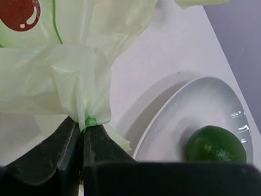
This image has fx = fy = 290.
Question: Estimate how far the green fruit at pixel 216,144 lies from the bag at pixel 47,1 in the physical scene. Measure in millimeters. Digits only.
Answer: 264

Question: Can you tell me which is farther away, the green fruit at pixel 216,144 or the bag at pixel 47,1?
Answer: green fruit

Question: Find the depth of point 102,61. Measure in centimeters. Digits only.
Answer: 13.6

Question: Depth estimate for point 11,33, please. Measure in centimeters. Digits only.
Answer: 15.2

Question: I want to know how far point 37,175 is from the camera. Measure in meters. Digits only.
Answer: 0.068

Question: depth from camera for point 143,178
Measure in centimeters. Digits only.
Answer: 3.6

